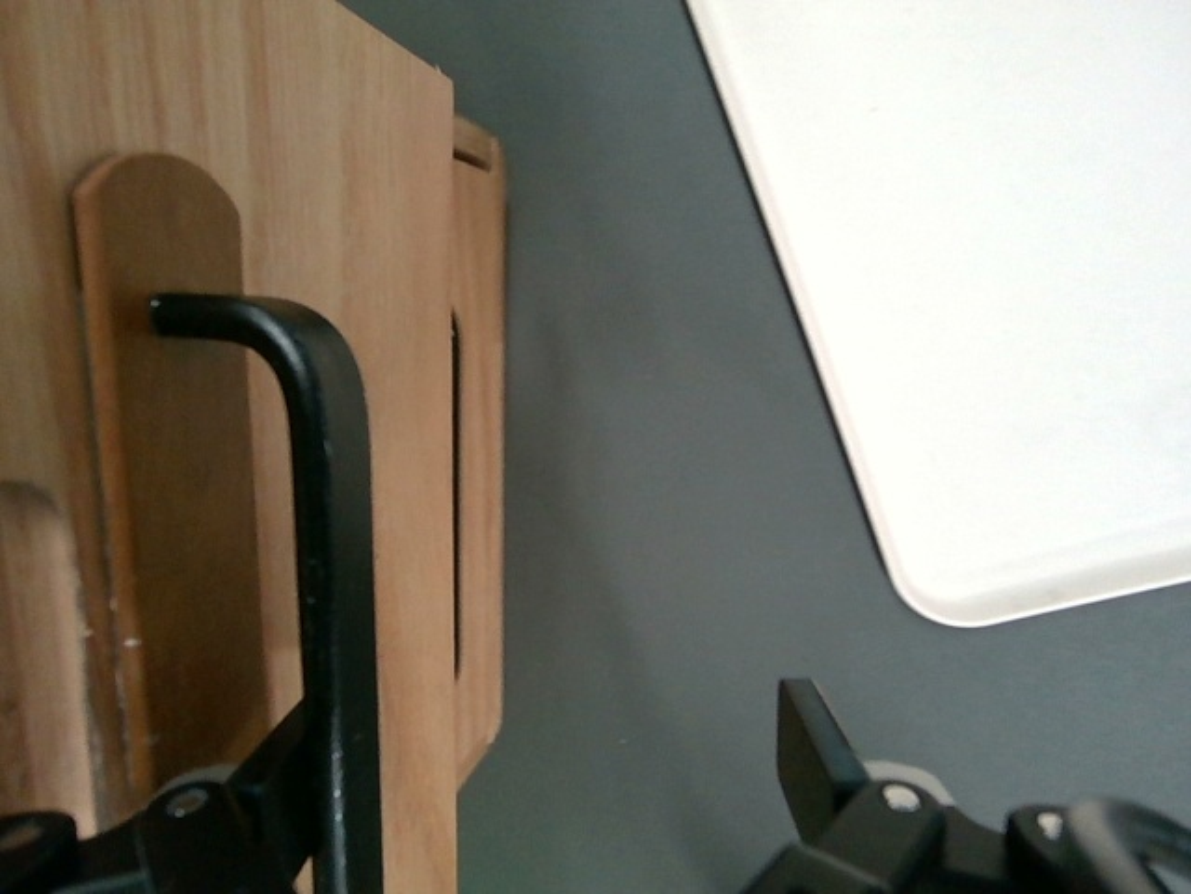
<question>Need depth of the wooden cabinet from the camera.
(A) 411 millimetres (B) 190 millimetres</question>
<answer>(B) 190 millimetres</answer>
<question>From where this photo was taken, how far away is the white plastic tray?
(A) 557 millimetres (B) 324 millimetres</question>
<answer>(B) 324 millimetres</answer>
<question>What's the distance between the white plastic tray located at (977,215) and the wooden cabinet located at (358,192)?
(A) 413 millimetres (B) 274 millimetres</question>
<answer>(B) 274 millimetres</answer>
